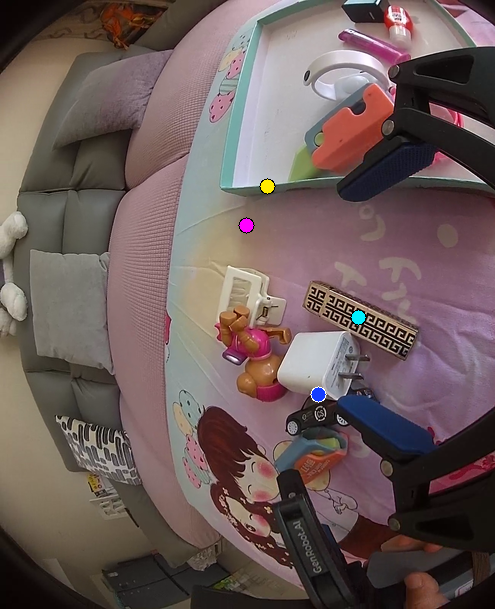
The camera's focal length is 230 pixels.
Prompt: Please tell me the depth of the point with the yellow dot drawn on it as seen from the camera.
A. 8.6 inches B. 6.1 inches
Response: B

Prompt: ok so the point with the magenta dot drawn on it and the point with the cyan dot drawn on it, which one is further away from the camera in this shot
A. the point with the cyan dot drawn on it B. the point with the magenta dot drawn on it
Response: B

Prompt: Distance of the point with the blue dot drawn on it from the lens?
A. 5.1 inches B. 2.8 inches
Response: A

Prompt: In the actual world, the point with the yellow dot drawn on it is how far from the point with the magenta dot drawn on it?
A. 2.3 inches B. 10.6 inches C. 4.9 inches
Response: A

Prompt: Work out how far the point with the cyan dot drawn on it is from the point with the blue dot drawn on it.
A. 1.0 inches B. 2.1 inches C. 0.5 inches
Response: B

